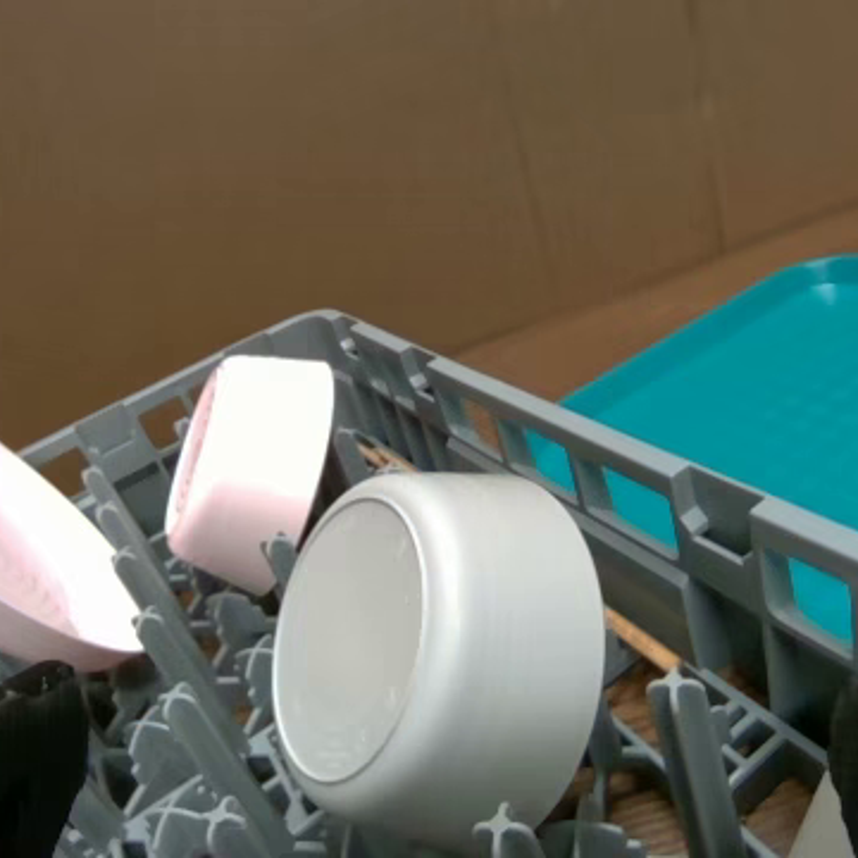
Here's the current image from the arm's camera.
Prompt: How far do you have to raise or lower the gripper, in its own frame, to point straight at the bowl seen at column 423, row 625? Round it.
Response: 2 inches down

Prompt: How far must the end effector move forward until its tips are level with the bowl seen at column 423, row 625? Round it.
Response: 3 inches

